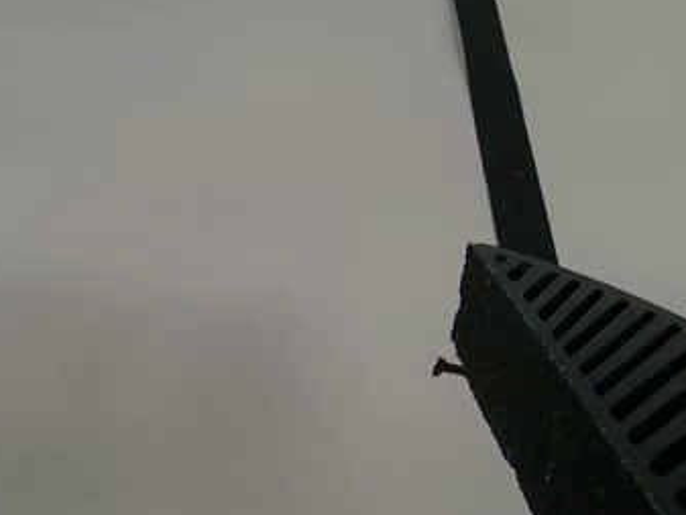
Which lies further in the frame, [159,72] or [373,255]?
[159,72]

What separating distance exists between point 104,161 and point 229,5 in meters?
0.134

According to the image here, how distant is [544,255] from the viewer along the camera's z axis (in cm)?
35.5

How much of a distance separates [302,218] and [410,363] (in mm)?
83

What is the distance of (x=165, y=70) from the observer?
40.7 cm

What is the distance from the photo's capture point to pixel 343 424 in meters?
0.294

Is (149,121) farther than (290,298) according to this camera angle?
Yes

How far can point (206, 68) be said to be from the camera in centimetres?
41.1

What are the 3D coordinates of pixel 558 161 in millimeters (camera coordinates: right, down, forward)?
(100, -45, 390)

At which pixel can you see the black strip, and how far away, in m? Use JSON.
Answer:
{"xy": [491, 76], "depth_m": 0.424}

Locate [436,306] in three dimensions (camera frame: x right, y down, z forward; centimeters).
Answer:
(3.7, 2.0, 33.2)

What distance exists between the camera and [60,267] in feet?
1.066

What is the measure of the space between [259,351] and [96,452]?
0.073m

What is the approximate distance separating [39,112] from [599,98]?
280 millimetres

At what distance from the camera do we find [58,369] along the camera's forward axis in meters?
0.295

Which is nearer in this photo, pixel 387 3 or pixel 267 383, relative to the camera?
pixel 267 383

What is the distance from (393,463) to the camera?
0.942ft

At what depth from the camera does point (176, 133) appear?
380 mm
